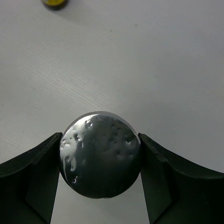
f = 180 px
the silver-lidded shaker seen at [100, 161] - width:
2.1 inches.
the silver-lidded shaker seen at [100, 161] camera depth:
4.5 inches.
